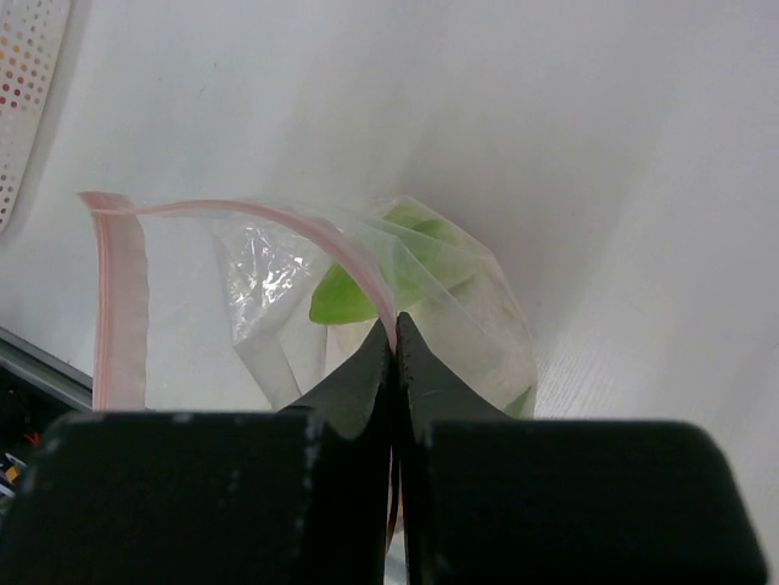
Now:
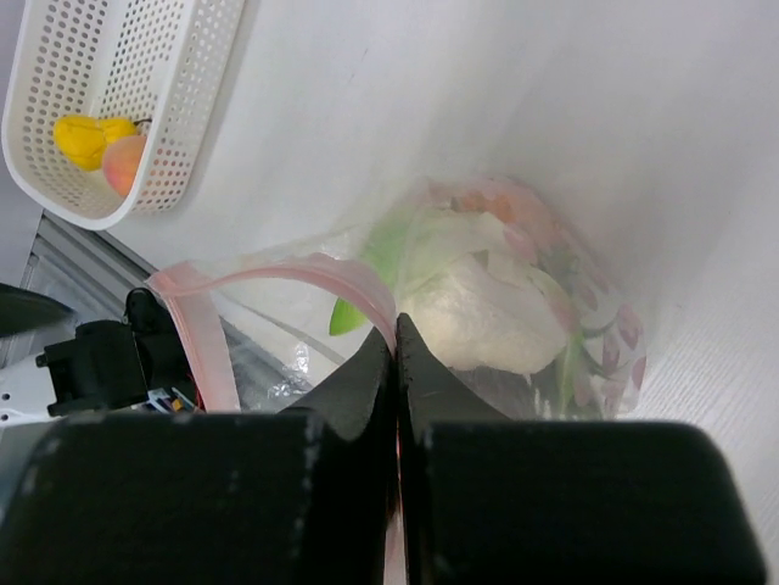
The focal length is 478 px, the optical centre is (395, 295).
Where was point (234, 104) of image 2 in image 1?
[66, 121]
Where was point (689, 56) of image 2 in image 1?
[522, 75]
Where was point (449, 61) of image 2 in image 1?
[303, 77]
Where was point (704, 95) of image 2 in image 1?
[538, 110]
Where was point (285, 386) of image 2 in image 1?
hidden
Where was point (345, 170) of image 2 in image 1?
[201, 189]
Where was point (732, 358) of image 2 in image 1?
[585, 347]
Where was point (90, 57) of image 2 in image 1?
out of view
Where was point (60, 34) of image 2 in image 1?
out of view
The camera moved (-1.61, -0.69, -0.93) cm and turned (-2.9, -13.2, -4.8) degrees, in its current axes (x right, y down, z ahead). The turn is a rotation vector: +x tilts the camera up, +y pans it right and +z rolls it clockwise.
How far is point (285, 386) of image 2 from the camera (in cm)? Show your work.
Same point in image 1: hidden, so can't triangulate
Depth by eye: about 51.8 cm
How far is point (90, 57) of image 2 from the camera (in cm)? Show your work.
Same point in image 1: out of view, so can't triangulate
Depth by eye: about 58.5 cm
